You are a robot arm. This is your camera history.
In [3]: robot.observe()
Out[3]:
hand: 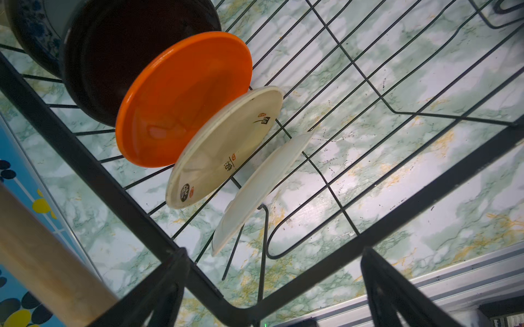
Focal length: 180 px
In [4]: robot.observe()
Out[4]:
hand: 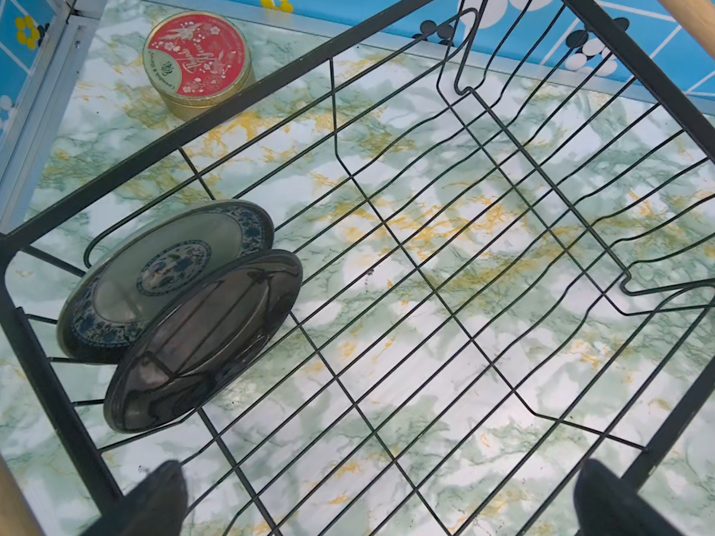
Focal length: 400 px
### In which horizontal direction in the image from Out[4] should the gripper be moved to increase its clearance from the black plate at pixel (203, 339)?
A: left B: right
B: right

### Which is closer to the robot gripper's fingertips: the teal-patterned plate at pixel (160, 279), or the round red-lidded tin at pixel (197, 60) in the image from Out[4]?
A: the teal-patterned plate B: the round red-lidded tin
A: the teal-patterned plate

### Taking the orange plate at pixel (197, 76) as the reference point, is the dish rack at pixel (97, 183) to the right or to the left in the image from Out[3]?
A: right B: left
B: left

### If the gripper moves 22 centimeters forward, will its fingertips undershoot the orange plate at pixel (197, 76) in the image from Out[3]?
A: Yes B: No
B: No

